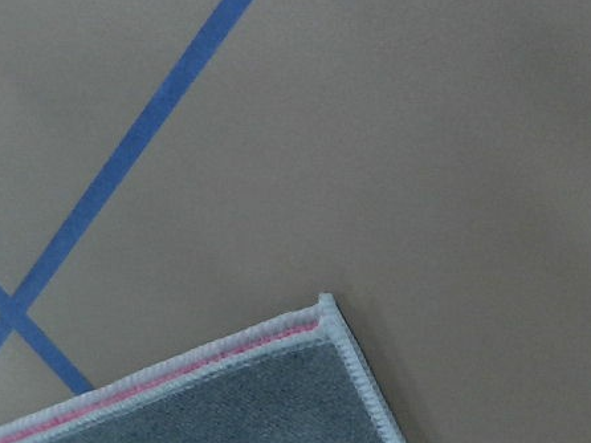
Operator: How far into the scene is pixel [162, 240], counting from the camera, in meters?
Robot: Its depth is about 0.247 meters.
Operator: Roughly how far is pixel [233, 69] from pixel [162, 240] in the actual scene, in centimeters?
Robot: Roughly 7.5 centimeters.
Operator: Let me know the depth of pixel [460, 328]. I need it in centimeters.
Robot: Somewhere near 22.3 centimeters.
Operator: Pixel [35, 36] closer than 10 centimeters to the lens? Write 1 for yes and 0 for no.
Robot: 0
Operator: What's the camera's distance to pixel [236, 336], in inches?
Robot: Approximately 9.6 inches.
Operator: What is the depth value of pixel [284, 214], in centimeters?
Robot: About 23.3 centimeters.
